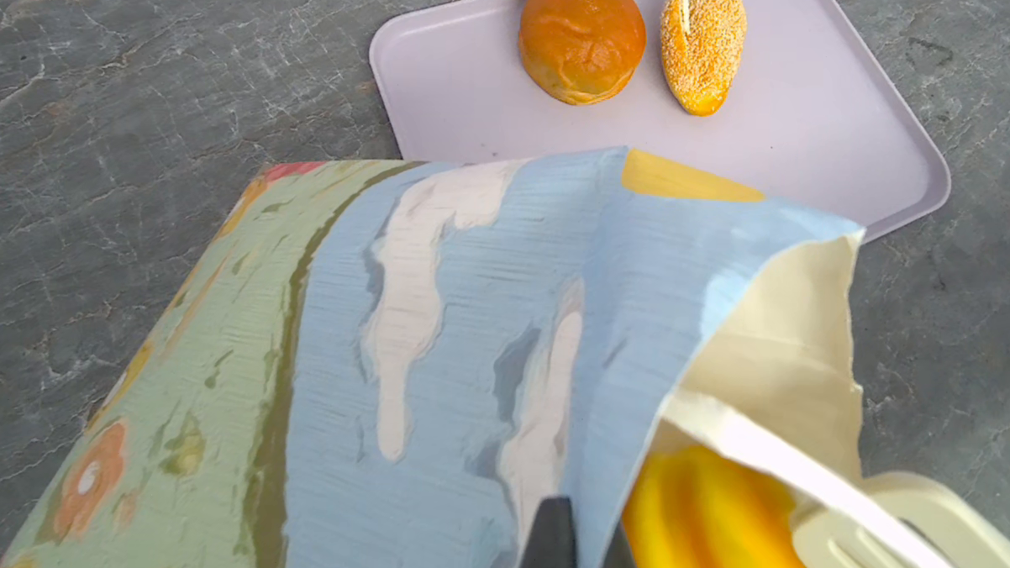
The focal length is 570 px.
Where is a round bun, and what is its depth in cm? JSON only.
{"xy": [580, 14], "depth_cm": 39.0}
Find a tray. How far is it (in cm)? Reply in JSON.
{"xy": [815, 134], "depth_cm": 43.9}
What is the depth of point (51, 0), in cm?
39.2
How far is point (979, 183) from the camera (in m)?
0.449
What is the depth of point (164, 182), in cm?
35.5
